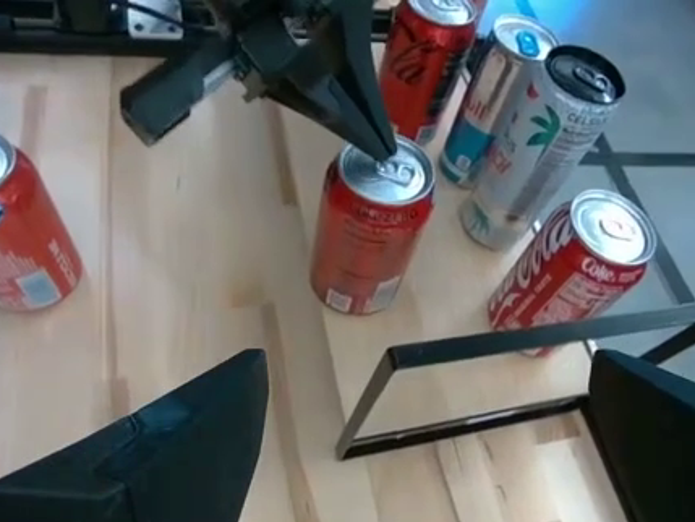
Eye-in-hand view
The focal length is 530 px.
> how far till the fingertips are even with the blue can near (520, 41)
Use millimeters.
Around 306 millimeters
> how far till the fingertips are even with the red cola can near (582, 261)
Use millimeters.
Around 187 millimeters
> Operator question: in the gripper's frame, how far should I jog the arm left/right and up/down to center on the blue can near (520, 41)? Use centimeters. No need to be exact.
8 centimeters right / 9 centimeters up
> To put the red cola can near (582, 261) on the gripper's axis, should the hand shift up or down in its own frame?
Down
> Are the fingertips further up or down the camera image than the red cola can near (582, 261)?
Down
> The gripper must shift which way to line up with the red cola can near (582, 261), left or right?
Right
